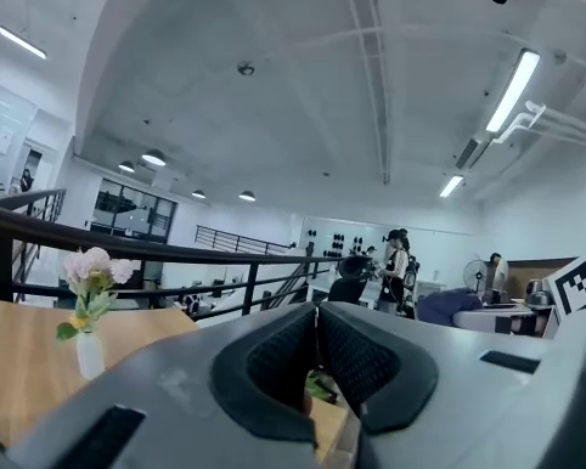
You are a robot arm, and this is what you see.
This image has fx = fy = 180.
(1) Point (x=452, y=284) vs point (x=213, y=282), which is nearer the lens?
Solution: point (x=452, y=284)
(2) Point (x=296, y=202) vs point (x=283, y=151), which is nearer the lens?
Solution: point (x=283, y=151)
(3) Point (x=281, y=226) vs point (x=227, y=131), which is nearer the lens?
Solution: point (x=227, y=131)
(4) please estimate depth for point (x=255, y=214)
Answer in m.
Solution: 6.66 m
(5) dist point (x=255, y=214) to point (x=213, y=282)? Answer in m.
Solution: 3.11 m
